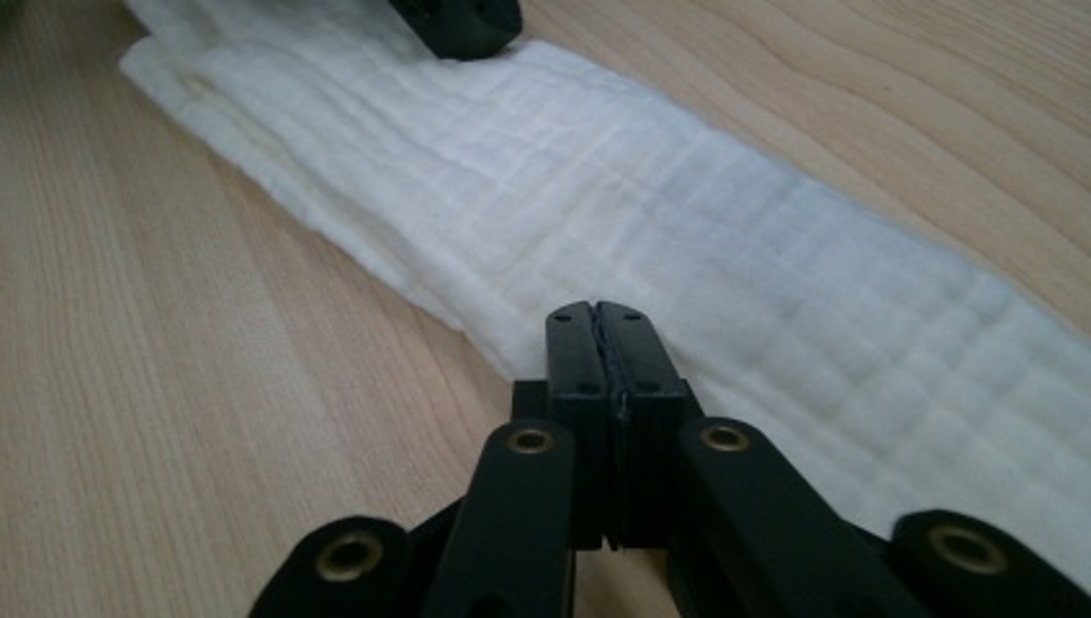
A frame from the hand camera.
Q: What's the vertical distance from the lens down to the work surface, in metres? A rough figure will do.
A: 0.12 meters.
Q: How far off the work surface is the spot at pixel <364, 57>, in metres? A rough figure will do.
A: 0.00 meters.
